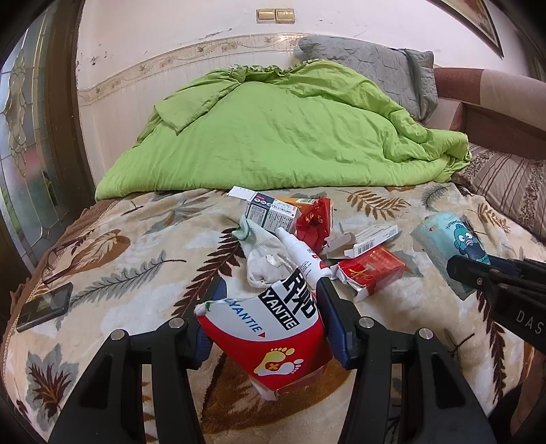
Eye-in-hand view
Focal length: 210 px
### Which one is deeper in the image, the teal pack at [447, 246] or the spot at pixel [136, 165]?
The spot at pixel [136, 165]

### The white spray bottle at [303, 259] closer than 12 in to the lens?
Yes

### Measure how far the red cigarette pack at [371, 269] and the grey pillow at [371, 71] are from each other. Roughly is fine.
33 in

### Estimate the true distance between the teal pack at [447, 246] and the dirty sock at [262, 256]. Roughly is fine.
7 in

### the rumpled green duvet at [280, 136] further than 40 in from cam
No

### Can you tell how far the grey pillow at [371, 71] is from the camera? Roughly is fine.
24 in

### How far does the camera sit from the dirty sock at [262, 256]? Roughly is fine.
9 in

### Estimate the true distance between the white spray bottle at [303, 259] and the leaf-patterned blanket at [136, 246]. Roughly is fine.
11 in

